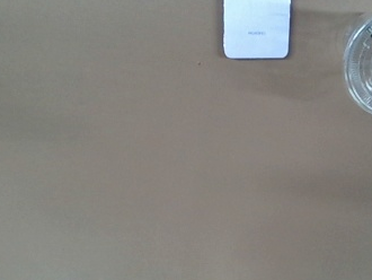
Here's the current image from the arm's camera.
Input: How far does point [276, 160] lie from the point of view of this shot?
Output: From the viewpoint of this photo, point [276, 160] is 56.2 cm away.
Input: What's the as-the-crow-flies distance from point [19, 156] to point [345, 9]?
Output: The distance from point [19, 156] to point [345, 9] is 45.9 cm.
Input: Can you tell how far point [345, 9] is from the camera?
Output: Point [345, 9] lies at roughly 48.7 cm from the camera.
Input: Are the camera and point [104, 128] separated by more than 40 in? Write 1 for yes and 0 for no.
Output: 0
